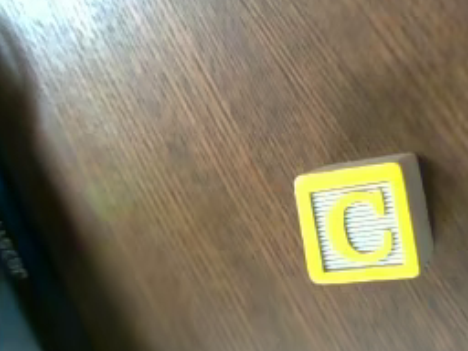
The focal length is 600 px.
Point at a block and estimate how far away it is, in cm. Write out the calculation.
Location: (359, 196)
Edges: (354, 161), (374, 280)
Span in pixels = sqrt((374 - 354)^2 + (280 - 161)^2) = 121 px
Physical span ≈ 3.2 cm
Distance from the camera = focal length * physical span / span in pixels = 600 * 3.2 / 121 = 15.9 cm
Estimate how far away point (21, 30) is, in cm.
24.0
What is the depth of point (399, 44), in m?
0.18
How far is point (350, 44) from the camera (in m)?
0.19
